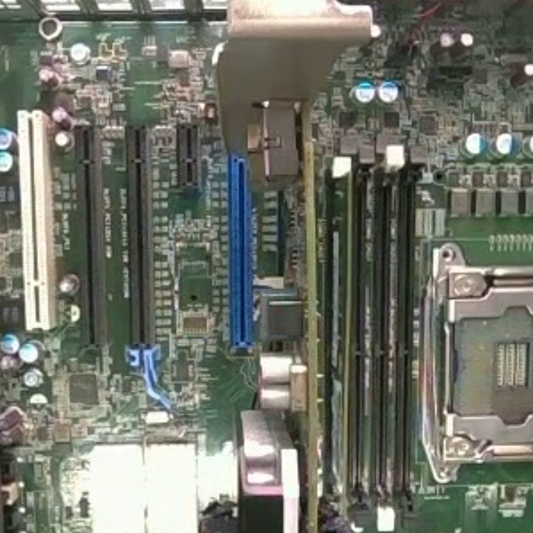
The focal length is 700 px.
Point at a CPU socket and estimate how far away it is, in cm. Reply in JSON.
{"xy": [512, 332], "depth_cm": 29.7}
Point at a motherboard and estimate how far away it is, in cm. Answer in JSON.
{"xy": [120, 241], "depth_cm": 29.0}
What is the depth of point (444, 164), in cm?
29.0
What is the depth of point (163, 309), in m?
0.294
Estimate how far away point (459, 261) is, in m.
0.294
